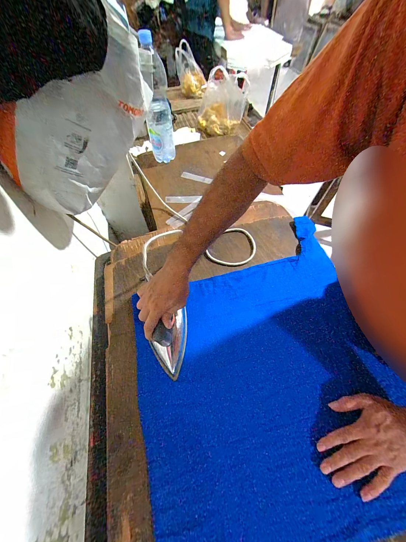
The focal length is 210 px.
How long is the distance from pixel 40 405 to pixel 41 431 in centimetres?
3.6

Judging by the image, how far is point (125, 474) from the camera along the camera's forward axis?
0.38 meters

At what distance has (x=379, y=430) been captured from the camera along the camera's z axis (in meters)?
0.36

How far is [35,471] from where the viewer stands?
30.0cm

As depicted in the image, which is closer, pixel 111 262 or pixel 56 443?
pixel 56 443

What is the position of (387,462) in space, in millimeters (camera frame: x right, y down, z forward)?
(304, 314, 344)

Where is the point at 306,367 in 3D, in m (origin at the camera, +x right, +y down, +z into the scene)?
(0.224, 0.207, 0.451)

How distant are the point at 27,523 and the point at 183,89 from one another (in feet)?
5.21

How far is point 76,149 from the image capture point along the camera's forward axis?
35.3cm

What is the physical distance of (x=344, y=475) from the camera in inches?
13.67

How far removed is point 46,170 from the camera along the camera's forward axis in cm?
35.4

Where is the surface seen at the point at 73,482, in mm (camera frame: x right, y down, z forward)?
(-225, 368, 365)

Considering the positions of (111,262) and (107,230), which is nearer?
(111,262)

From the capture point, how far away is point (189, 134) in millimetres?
969

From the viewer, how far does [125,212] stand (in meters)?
0.90

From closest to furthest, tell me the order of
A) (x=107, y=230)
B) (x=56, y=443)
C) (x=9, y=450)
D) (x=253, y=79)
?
(x=9, y=450) < (x=56, y=443) < (x=107, y=230) < (x=253, y=79)

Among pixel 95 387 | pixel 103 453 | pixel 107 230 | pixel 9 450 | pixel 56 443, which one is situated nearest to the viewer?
pixel 9 450

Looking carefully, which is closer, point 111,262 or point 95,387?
point 95,387

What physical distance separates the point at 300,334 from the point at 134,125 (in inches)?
21.72

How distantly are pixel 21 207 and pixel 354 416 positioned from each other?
726 millimetres

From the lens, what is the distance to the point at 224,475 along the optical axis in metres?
0.37

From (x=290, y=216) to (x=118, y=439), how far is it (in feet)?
2.34

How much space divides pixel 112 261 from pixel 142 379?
13.63 inches
